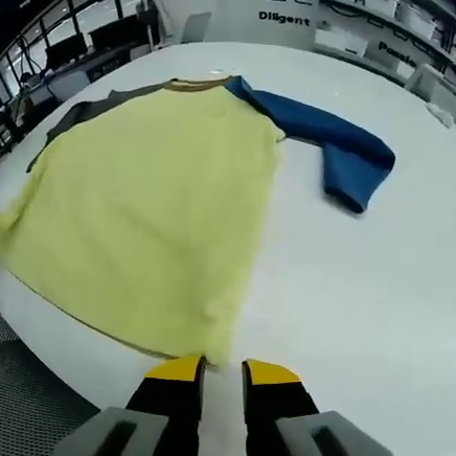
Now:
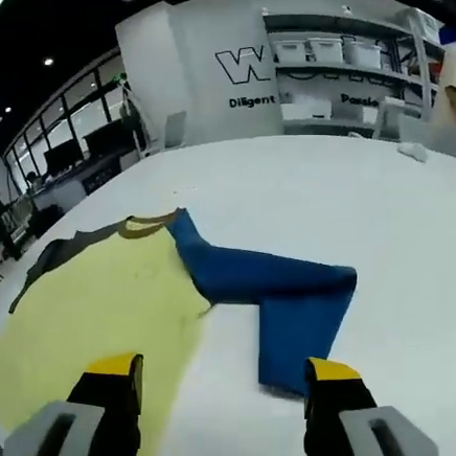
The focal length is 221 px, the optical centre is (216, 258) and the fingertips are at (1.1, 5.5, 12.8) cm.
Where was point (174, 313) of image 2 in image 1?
[251, 137]
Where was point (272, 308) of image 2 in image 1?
[333, 151]
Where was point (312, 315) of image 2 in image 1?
[361, 169]
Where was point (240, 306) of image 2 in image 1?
[306, 144]
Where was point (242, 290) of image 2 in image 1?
[311, 131]
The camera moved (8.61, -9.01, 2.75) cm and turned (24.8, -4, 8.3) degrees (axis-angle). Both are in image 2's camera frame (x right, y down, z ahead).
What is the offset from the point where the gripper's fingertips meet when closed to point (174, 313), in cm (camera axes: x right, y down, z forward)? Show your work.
Same point in image 1: (251, 137)
Lens distortion: large, but it mostly cancels out here
With the camera's turn undone = (251, 137) rotated by (-24.8, 4, -8.3) degrees = (252, 238)
Shift in x = 252 − 174 = 78 px
Pixels from centre = 252 − 216 = 36 px
Depth = (focal length × move right − pixels from centre × move ahead) / shift = (221 × 8.61 − 36 × 2.75) / 78 = (1902.81 − 99) / 78 = 1803.81 / 78 = 23.1 cm
Right of the camera ≈ -4.6 cm
Down from the camera ≈ 5.9 cm
Offset = (right, down, depth) − fingertips = (-4.6, 5.9, 23.1) − (1.1, 5.5, 12.8) = (-5.7, 0.4, 10.3) cm
Between the fingers? no
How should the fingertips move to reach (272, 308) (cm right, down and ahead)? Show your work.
Same point in image 1: (333, 151)
Lens distortion: too large to triangulate
Estimated depth ≈ 19.8 cm
Right of the camera ≈ 5.2 cm
Down from the camera ≈ 4.6 cm
Offset = (right, down, depth) − fingertips = (5.2, 4.6, 19.8) − (1.1, 5.5, 12.8) = (4.1, -0.9, 7.0) cm
Between the fingers? no
